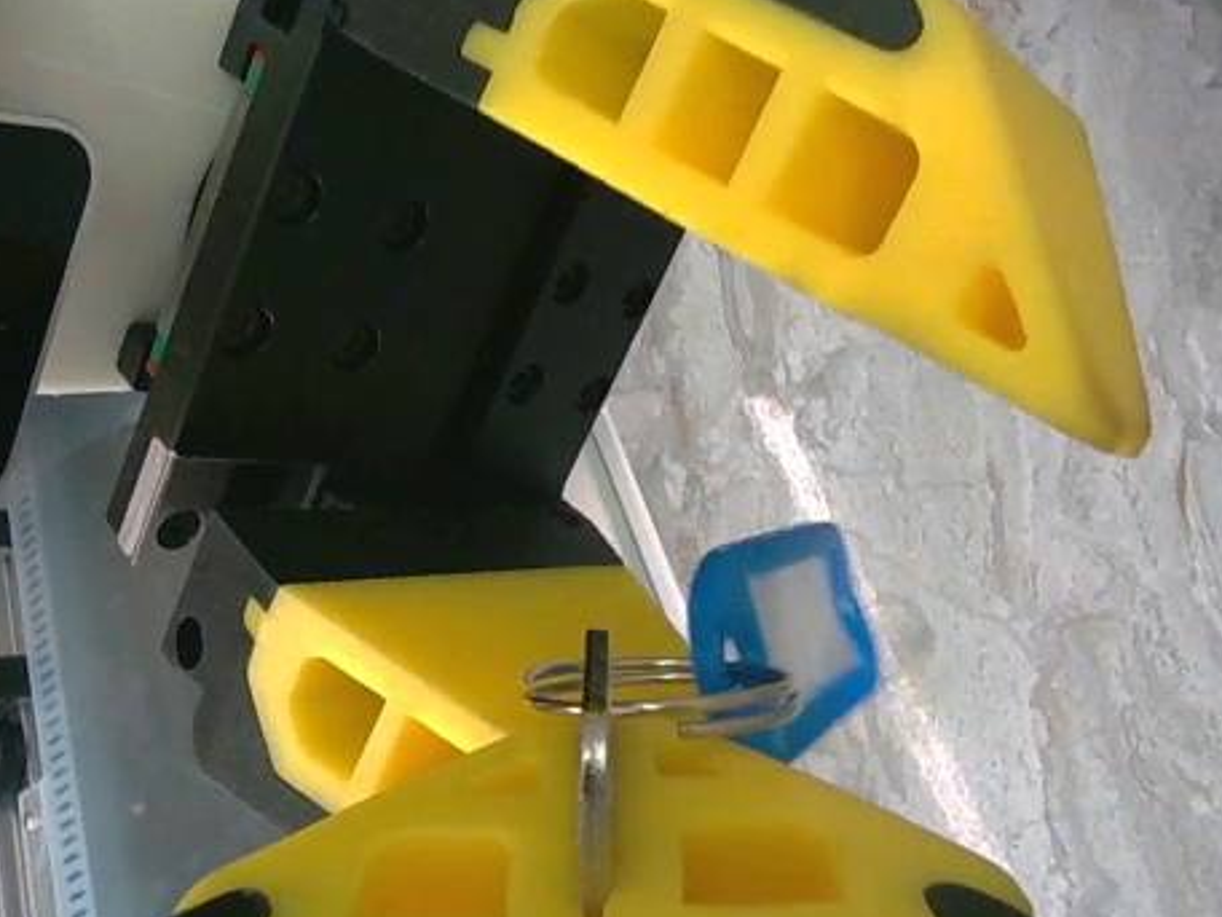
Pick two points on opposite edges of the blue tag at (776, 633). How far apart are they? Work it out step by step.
Physical span ≈ 2.1 cm
Edge pixels: (747, 539), (811, 743)
Span in pixels = √((811 - 747)² + (743 - 539)²) = 214 px
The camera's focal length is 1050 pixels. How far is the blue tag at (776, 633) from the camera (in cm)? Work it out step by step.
Distance from the camera = focal length × physical span / span in pixels = 1050 × 2.1 / 214 = 10.3 cm
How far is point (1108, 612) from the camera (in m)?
0.329
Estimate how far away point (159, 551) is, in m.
0.126
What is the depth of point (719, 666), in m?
0.099
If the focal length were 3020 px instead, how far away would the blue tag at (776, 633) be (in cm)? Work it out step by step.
Distance from the camera = focal length × physical span / span in pixels = 3020 × 2.1 / 214 = 29.6 cm
